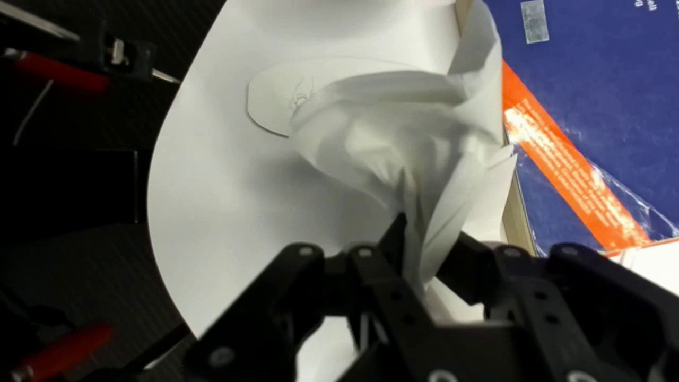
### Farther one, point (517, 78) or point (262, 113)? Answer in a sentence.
Seen from the camera, of point (517, 78) and point (262, 113) the further one is point (262, 113).

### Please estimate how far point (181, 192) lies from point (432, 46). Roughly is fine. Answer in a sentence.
The Euclidean distance from point (181, 192) to point (432, 46) measures 22 centimeters.

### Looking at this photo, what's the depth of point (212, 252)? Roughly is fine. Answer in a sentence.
In camera coordinates, point (212, 252) has a depth of 30 centimeters.

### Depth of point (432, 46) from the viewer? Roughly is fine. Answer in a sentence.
From the viewpoint of this photo, point (432, 46) is 28 centimeters away.

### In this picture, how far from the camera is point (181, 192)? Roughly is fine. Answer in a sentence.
Judging by eye, point (181, 192) is 30 centimeters from the camera.

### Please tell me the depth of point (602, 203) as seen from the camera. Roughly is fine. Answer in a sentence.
Looking through the camera, point (602, 203) is about 23 centimeters away.

